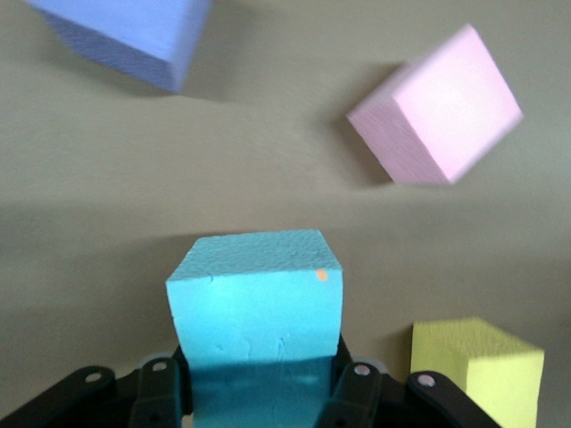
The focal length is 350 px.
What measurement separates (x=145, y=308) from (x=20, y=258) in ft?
0.25

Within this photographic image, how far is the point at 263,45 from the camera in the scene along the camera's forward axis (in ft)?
0.72

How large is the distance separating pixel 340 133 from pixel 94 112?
0.506ft

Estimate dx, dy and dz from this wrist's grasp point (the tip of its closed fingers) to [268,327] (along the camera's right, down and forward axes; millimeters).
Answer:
(4, -25, -46)

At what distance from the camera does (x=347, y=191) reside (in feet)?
0.80

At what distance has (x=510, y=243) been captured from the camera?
283 millimetres

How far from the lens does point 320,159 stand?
0.776 ft

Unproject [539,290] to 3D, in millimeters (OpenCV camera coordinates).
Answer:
(217, 63, 296)

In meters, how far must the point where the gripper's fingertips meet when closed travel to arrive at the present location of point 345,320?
0.11

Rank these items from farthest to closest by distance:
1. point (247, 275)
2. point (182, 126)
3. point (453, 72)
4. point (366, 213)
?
point (366, 213)
point (182, 126)
point (453, 72)
point (247, 275)

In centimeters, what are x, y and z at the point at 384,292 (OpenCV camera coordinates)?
(7.2, 5.7, 26.1)

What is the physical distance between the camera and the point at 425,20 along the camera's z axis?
0.24 m

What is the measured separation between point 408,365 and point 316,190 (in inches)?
6.30

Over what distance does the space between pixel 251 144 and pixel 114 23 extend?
0.326 feet

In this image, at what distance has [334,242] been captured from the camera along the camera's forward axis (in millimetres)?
246

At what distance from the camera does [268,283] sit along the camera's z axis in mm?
115

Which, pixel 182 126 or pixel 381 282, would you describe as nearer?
pixel 182 126

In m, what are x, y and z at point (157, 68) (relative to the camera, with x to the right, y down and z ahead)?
(-0.064, -0.074, 0.169)

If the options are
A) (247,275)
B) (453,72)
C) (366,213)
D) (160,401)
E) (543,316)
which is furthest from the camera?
(543,316)

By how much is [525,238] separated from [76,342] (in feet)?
1.13

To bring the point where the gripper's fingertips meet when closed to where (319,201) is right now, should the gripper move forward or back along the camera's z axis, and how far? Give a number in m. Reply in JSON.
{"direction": "forward", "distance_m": 0.076}

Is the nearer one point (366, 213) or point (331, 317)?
point (331, 317)

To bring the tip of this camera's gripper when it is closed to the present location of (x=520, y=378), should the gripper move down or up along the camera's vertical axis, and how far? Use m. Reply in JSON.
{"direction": "down", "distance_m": 0.043}

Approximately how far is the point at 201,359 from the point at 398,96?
157 mm

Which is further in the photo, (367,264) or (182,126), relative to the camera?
(367,264)

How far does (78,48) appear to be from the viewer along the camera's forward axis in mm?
181

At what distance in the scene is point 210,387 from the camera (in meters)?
0.12
